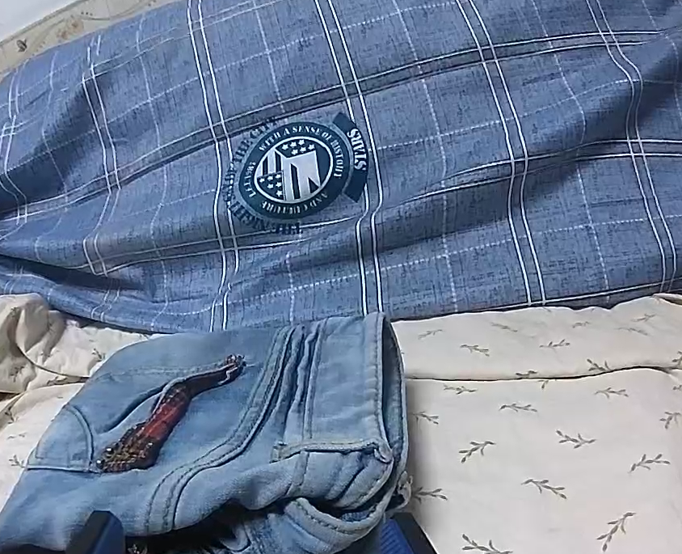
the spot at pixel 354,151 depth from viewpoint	51.5 cm.
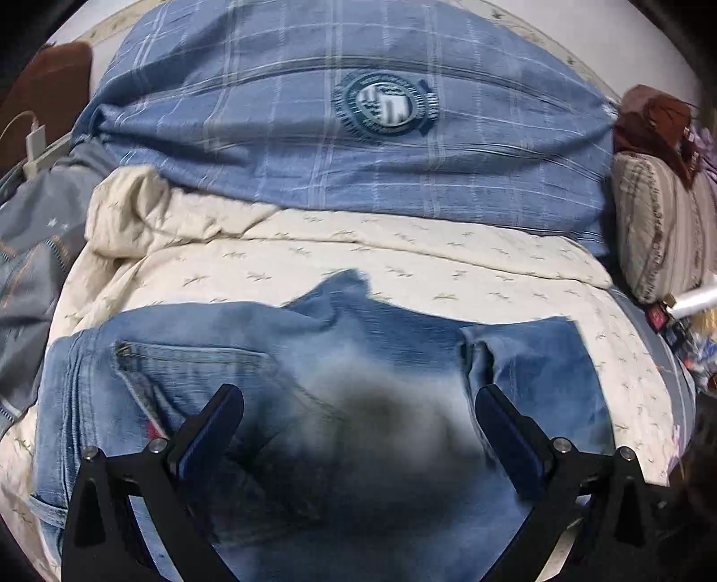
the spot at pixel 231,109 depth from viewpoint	27.1 cm.
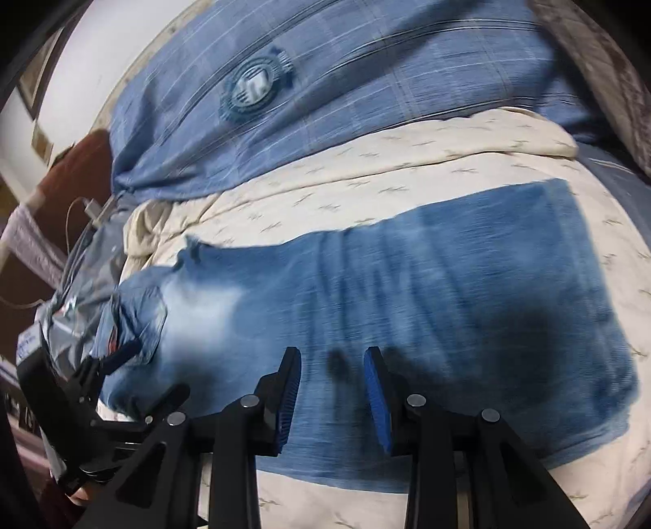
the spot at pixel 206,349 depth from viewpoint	19.7 cm.
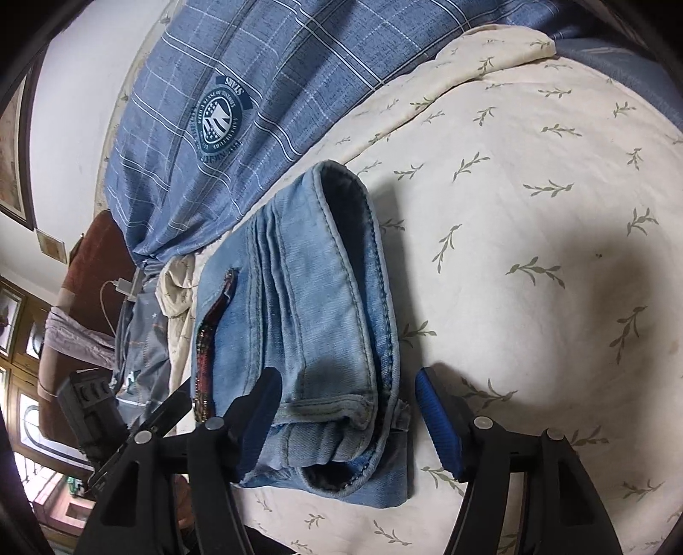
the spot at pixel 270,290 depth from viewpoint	15.7 cm.
